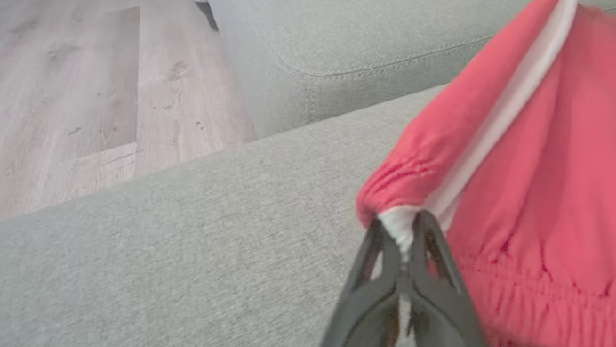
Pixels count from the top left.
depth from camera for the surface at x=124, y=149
1078 millimetres
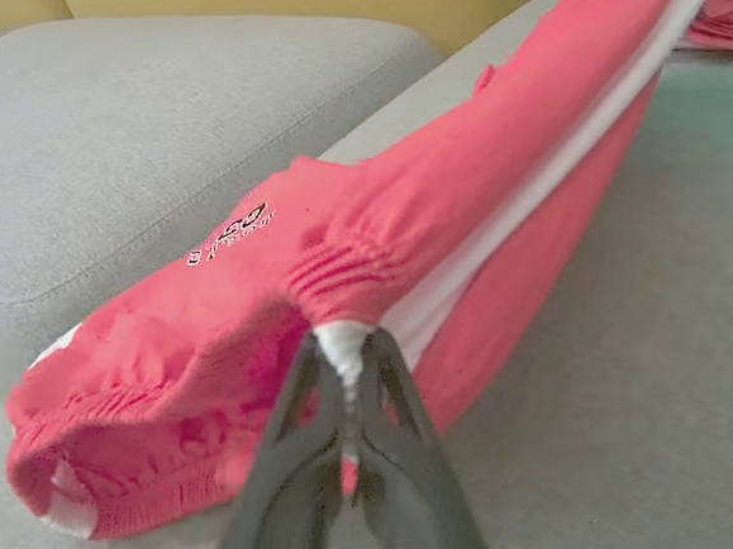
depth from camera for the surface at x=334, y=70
627 millimetres
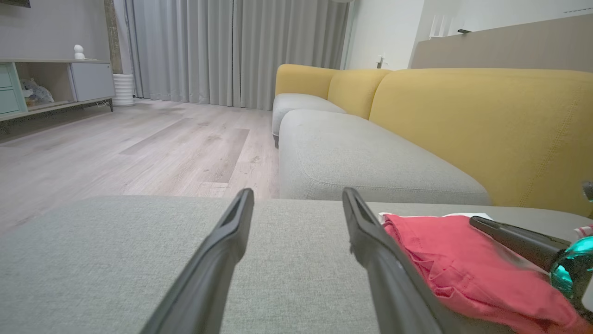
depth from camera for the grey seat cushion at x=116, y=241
241 millimetres
